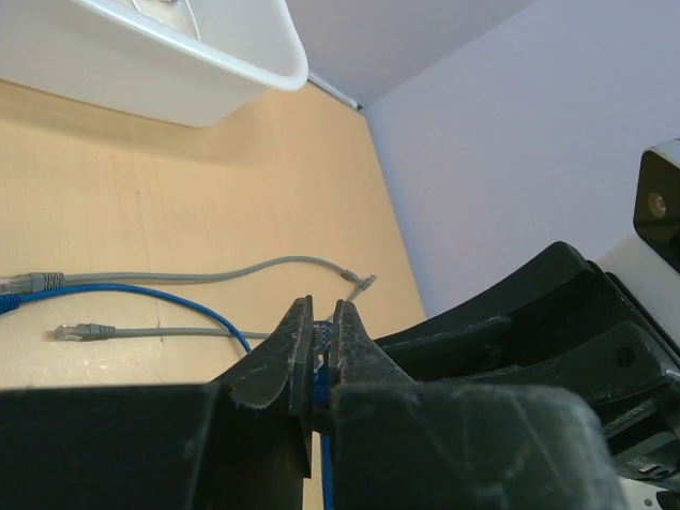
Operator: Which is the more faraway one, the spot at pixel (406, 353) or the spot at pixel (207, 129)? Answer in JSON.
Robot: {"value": "spot at pixel (207, 129)"}
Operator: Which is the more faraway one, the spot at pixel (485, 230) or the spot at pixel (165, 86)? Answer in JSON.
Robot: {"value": "spot at pixel (485, 230)"}
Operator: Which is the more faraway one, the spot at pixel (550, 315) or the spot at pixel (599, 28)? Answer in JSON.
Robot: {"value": "spot at pixel (599, 28)"}
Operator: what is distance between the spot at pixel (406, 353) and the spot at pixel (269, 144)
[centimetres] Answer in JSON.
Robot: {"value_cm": 52.3}
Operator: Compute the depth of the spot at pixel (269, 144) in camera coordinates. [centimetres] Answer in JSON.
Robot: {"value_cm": 63.2}
